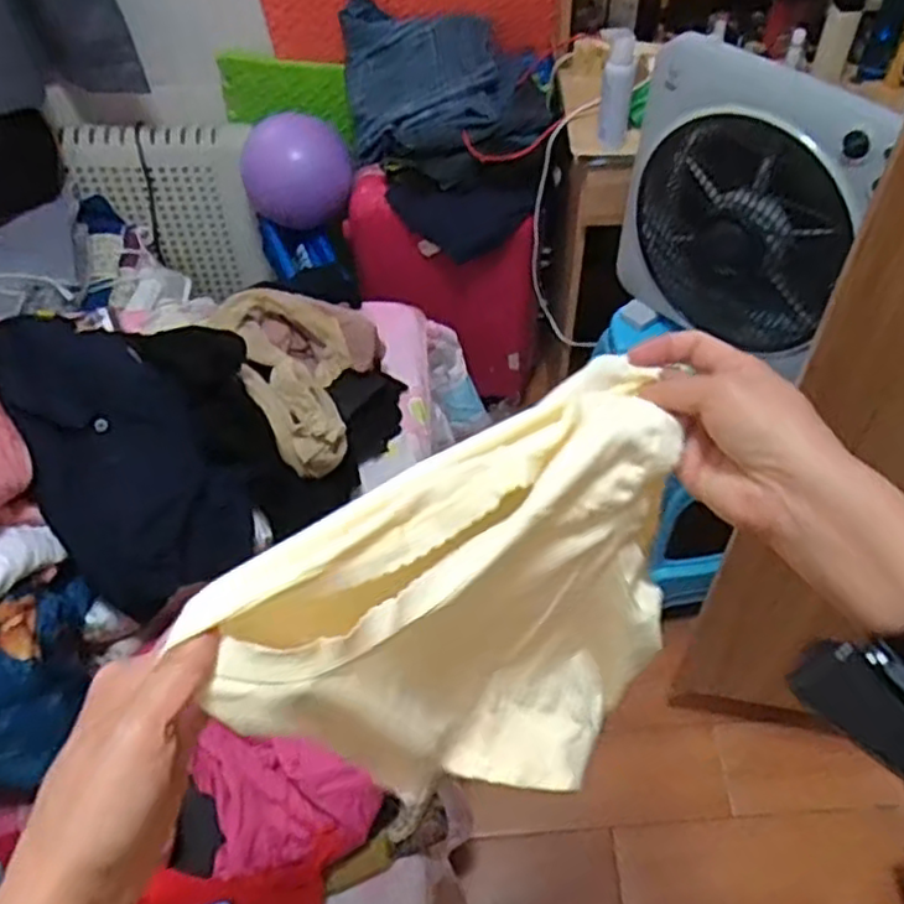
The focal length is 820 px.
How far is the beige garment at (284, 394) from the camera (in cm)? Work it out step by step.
Edge pixels: (233, 294), (333, 471)
Actual size ≈ 26.4 cm
Apparent size = √((333 - 233)² + (471 - 294)²) = 203 px
Distance = focal length · actual size / apparent size = 820 · 26.4 / 203 = 106.6 cm
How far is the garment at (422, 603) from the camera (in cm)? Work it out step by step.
Edge pixels: (203, 709), (683, 432)
Actual size ≈ 30.0 cm
Apparent size = √((683 - 203)² + (709 - 432)²) = 554 px
Distance = focal length · actual size / apparent size = 820 · 30.0 / 554 = 44.4 cm
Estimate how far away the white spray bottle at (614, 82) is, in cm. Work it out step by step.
Edge pixels: (625, 29), (609, 150)
Actual size ≈ 17.8 cm
Apparent size = √((625 - 609)² + (150 - 29)²) = 122 px
Distance = focal length · actual size / apparent size = 820 · 17.8 / 122 = 119.6 cm
